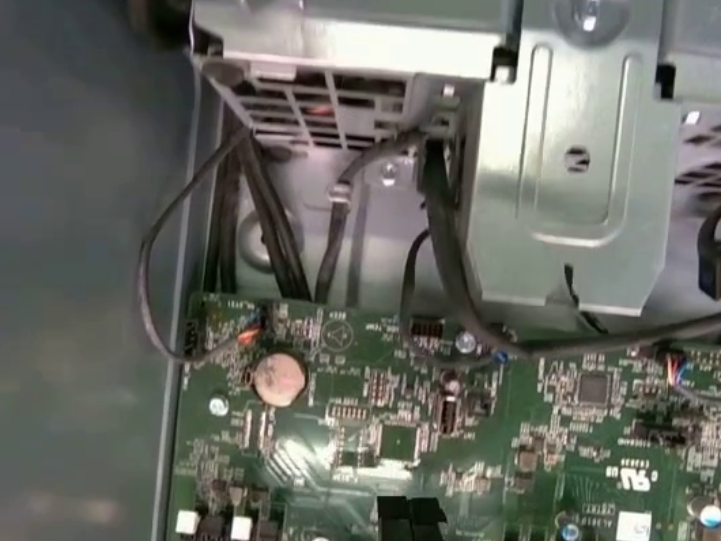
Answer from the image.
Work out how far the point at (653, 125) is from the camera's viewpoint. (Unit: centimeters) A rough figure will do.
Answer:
around 13 cm
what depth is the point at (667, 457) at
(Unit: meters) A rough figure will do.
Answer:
around 0.21 m
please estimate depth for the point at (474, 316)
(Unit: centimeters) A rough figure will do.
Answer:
around 15 cm
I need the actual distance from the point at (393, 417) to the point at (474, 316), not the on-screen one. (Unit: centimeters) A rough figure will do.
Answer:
around 8 cm
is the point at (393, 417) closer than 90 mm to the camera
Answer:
no
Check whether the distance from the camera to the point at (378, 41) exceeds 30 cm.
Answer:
no
